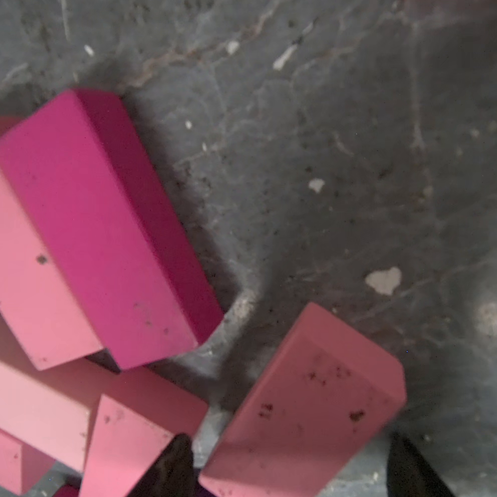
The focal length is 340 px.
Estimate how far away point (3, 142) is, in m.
0.080
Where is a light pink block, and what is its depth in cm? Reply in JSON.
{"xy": [327, 395], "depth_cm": 8.1}
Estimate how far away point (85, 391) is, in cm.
10.7
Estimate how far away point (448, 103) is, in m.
0.069
